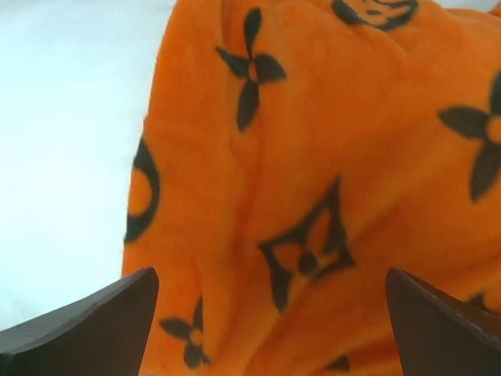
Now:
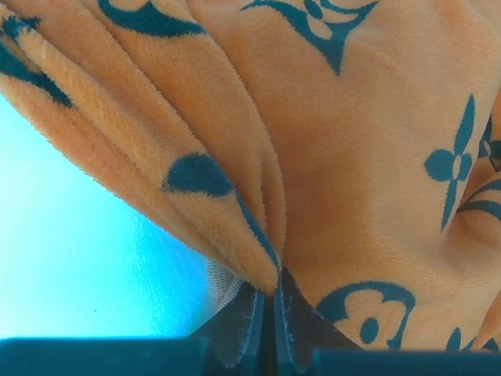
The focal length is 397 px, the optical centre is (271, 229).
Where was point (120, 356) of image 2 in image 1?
on the gripper
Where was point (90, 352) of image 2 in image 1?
on the gripper
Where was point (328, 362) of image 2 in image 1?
on the gripper
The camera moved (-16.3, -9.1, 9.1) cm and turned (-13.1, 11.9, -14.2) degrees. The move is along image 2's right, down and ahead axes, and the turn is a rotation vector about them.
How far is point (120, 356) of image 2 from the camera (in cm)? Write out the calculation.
Match in image 1: it moves with the camera, so can't triangulate
Estimated depth ≈ 3.2 cm
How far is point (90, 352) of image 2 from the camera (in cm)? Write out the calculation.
Match in image 1: it moves with the camera, so can't triangulate
Estimated depth ≈ 3.2 cm
